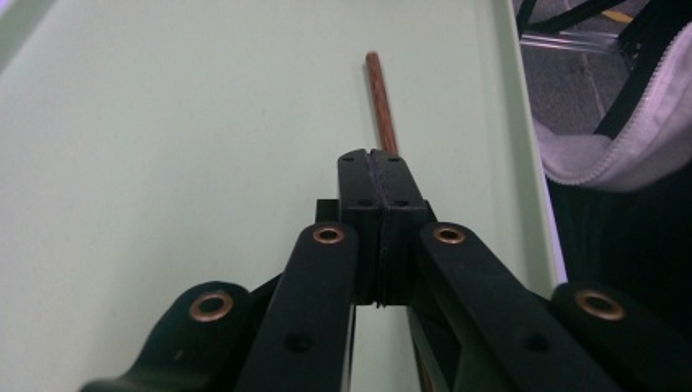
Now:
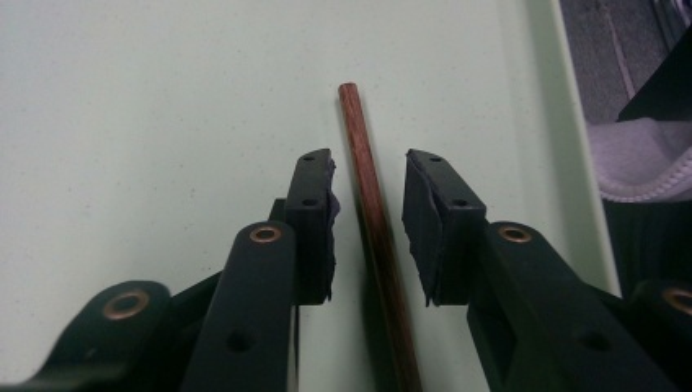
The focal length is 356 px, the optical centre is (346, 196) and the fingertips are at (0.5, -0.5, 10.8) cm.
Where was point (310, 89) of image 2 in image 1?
[344, 56]
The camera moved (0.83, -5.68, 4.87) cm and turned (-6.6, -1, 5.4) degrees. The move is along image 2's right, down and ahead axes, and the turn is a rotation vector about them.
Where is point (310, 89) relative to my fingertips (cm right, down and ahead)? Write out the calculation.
Same point in image 1: (344, 56)
Lens distortion: small
With the camera's turn undone = (344, 56) rotated by (6.6, 1, -5.4) degrees = (334, 7)
Disparity in y = 7 - 89 = -82 px
Pixels from centre = 7 - 196 = -189 px
Depth = (focal length * move down - pixels from centre * move ahead) / disparity = (356 * (-5.68) - (-189) * 4.87) / (-82) = (-2022.08 - (-920.43)) / (-82) = -1101.65 / (-82) = 13.4 cm
Right of the camera = (x - centre x) * depth / focal length = (310 - 346) * 13.4 / 356 = -1.4 cm
Down from the camera = (y - centre y) * depth / focal length = (89 - 196) * 13.4 / 356 = -4.0 cm
Offset = (right, down, depth) - fingertips = (-1.4, -4.0, 13.4) - (0.5, -0.5, 10.8) = (-1.9, -3.5, 2.6) cm
Would closing now pinch that exact spot? no
